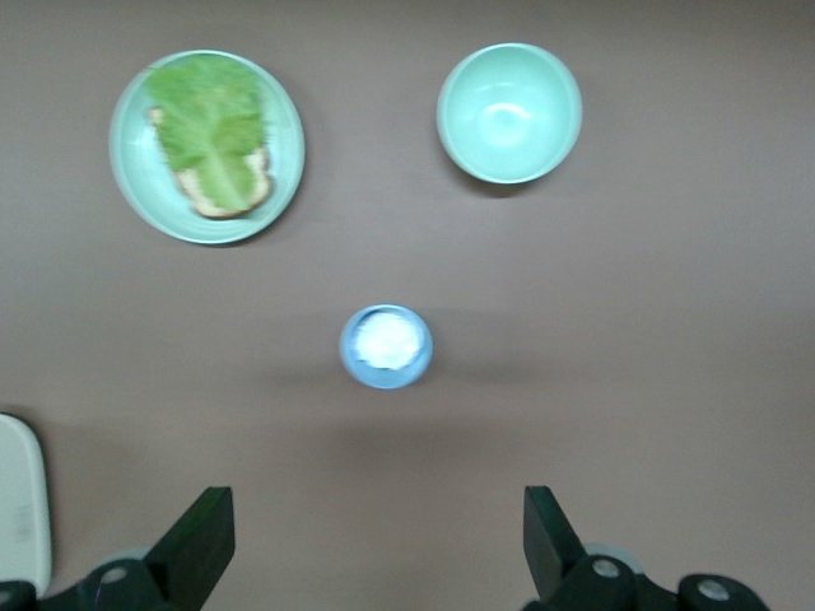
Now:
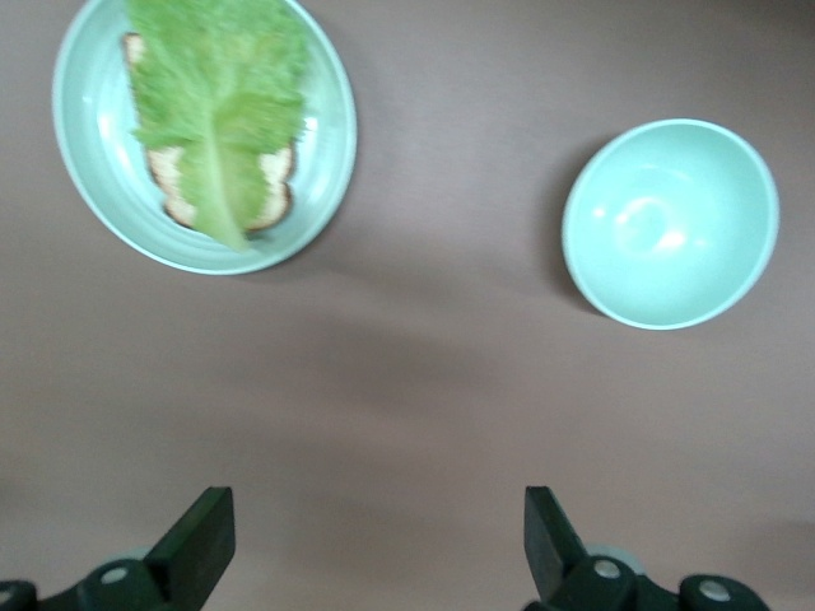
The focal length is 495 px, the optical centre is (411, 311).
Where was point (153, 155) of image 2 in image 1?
[180, 177]
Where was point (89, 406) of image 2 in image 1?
[173, 368]
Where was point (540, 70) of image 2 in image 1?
[403, 53]
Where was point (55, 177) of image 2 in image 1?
[123, 214]
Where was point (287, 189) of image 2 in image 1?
[267, 175]
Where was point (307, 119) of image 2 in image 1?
[269, 128]
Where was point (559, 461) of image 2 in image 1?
[511, 311]
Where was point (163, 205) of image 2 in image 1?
[193, 208]
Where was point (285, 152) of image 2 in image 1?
[259, 150]
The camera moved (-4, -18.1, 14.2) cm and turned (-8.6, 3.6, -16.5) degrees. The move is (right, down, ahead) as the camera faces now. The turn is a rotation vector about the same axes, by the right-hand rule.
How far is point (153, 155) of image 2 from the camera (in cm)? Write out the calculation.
Same point in image 1: (180, 177)
Lens distortion: small
Without the rotation = (180, 177) rotated by (8.6, -3.6, 16.5) degrees = (189, 16)
Parallax in y = 16 - 155 = -139 px
Pixels from centre = 16 - 311 = -295 px
Depth = (focal length · move down - pixels from centre · move ahead) / parallax = (495 · (-18.1) - (-295) · 14.2) / (-139) = (-8959.5 - (-4189)) / (-139) = -4770.5 / (-139) = 34.3 cm
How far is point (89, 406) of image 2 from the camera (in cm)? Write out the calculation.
Same point in image 1: (173, 368)
Lens distortion: small
Without the rotation = (173, 368) rotated by (8.6, -3.6, 16.5) degrees = (137, 218)
Parallax in y = 218 - 406 = -188 px
Pixels from centre = 218 - 311 = -93 px
Depth = (focal length · move down - pixels from centre · move ahead) / parallax = (495 · (-18.1) - (-93) · 14.2) / (-188) = (-8959.5 - (-1320.6)) / (-188) = -7638.9 / (-188) = 40.6 cm
